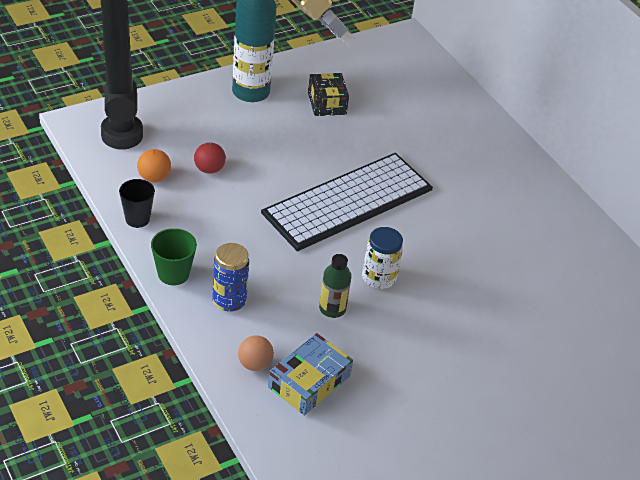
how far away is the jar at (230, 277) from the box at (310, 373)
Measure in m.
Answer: 0.24 m
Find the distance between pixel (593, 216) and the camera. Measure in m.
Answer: 2.58 m
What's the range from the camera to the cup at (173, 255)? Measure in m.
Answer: 2.35 m
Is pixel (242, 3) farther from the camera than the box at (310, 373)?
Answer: yes
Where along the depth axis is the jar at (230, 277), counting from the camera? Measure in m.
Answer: 2.22 m
